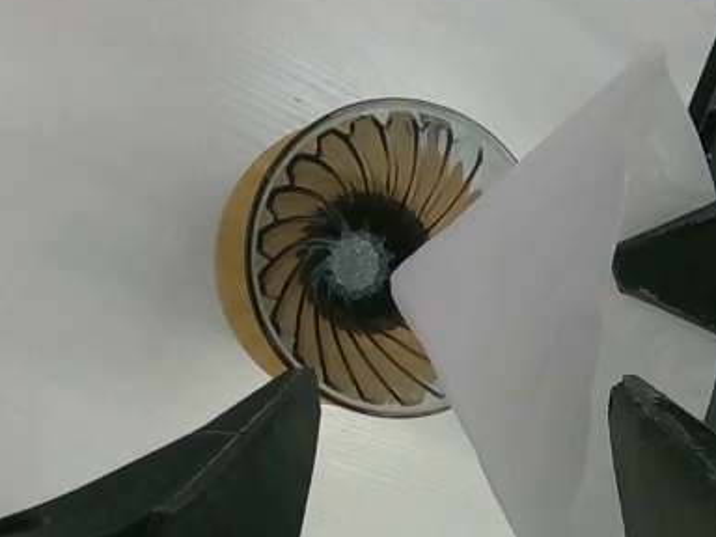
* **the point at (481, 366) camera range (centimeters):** 20.0
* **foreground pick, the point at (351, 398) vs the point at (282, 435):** point at (282, 435)
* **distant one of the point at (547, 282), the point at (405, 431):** point at (405, 431)
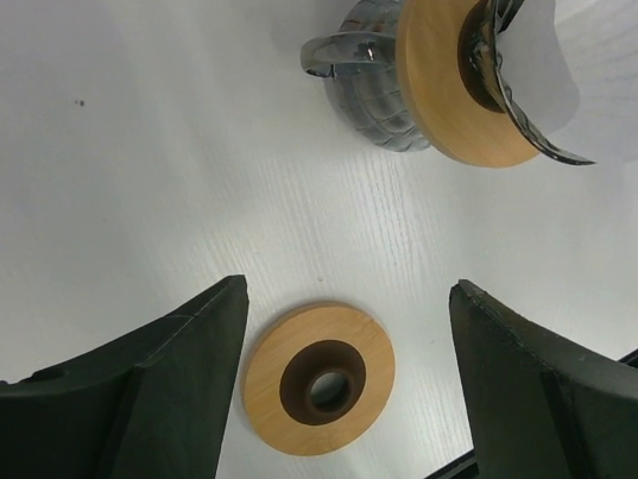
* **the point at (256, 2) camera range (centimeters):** 29.3
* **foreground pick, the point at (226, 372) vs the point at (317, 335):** point at (226, 372)
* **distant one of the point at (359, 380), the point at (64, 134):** point at (359, 380)
